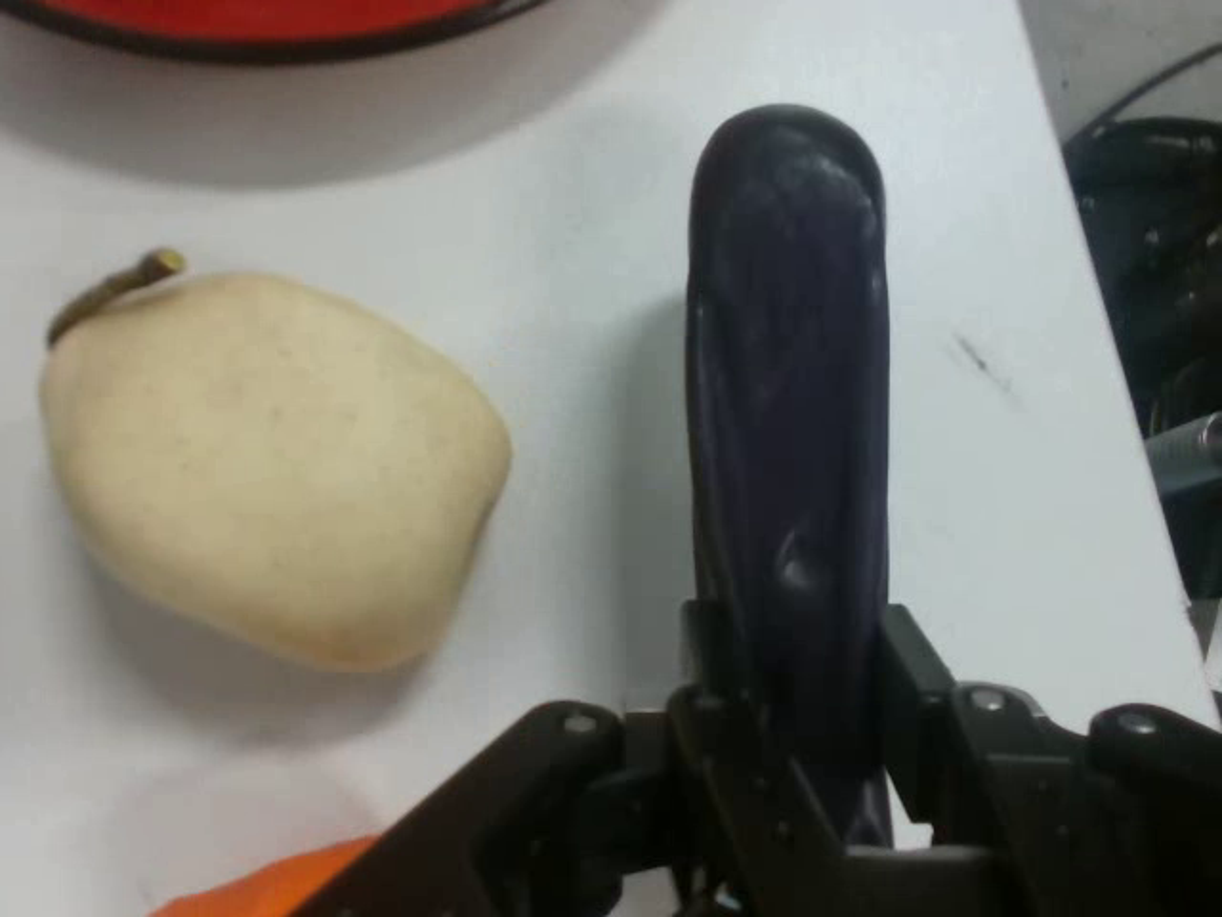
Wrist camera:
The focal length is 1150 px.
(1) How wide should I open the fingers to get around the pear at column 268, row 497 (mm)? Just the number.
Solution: 61
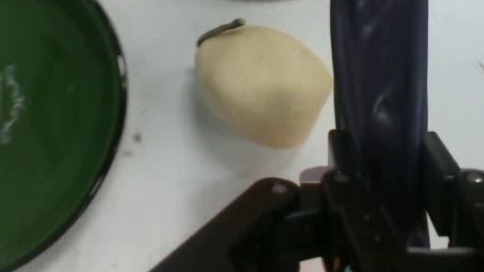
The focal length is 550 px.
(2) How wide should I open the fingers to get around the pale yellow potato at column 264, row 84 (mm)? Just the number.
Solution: 88
